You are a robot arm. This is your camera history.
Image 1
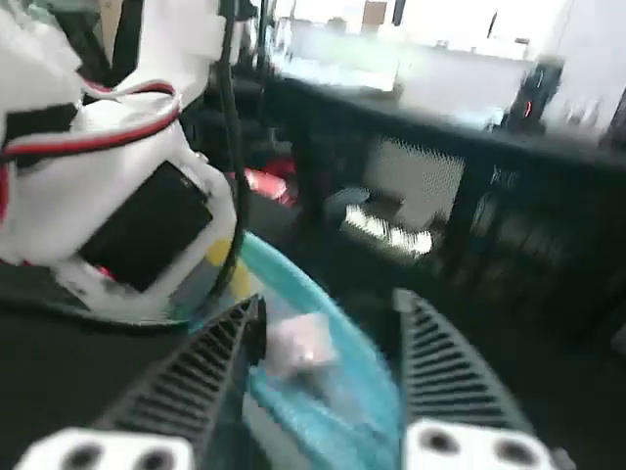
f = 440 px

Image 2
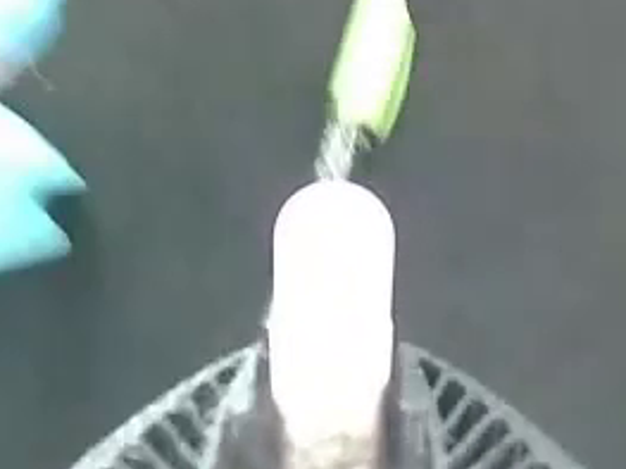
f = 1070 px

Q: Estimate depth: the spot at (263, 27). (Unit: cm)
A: About 33.9 cm from the camera.
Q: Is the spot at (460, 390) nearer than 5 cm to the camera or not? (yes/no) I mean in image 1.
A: No.
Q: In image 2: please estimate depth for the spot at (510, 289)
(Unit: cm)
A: The depth is 31.7 cm.
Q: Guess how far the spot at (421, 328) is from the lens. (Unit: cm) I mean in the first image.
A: The spot at (421, 328) sits about 10.3 cm away.
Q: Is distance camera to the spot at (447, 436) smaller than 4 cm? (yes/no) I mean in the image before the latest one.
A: No.
